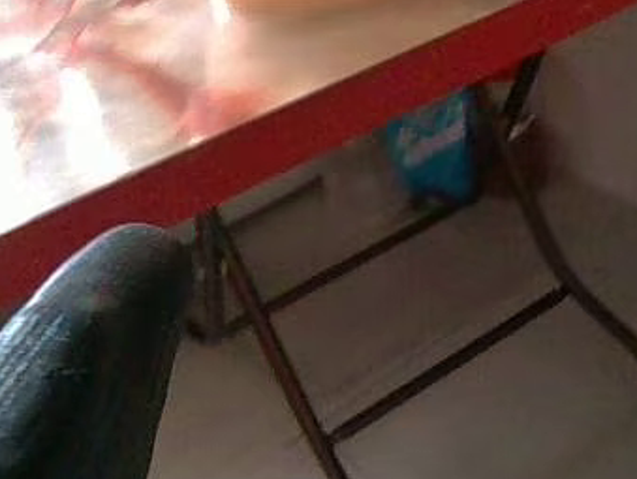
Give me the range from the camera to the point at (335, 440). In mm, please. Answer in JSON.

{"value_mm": 1014}

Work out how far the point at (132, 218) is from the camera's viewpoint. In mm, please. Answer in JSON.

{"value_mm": 198}

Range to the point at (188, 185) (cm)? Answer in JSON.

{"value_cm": 20.2}

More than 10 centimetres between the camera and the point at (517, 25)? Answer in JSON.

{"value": true}

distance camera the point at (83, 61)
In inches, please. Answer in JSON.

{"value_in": 10.4}

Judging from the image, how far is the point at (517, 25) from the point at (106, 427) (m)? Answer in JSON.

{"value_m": 0.205}

